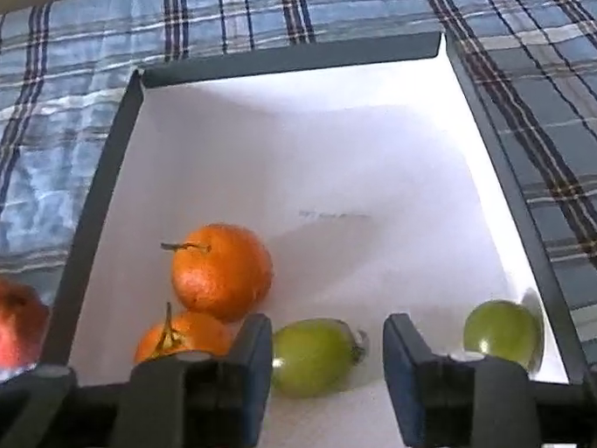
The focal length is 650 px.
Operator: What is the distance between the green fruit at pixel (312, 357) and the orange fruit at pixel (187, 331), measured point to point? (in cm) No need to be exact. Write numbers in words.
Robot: Four centimetres.
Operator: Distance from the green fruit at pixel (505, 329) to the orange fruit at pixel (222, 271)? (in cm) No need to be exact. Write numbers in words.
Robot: Ten centimetres.
